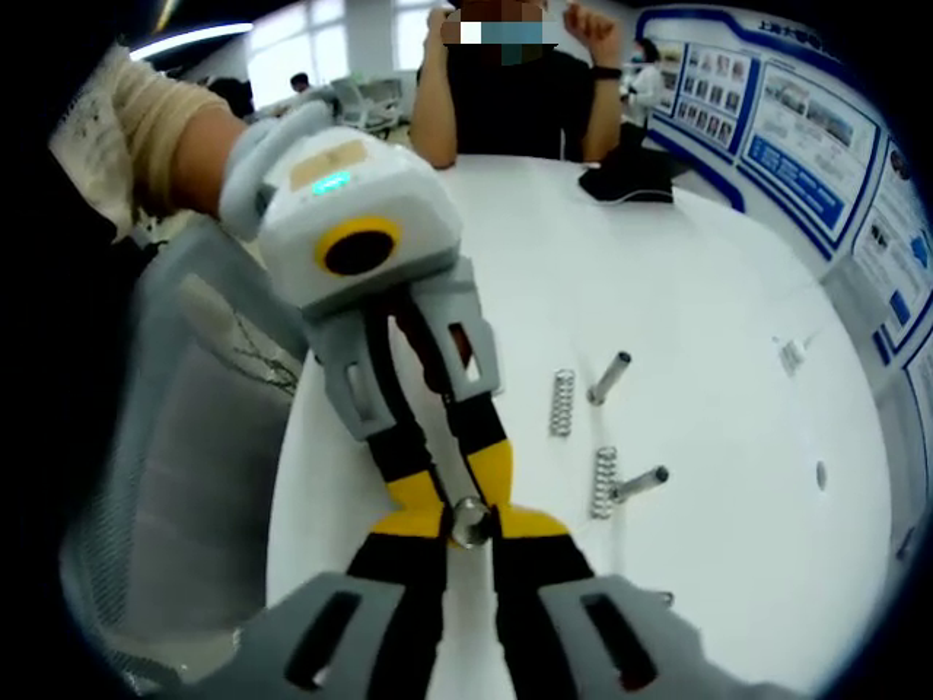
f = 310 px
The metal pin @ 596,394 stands 5.8 centimetres high.
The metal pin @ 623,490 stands 5.8 centimetres high.
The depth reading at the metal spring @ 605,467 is 19.9 centimetres.
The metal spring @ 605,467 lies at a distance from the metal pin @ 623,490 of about 2.5 centimetres.
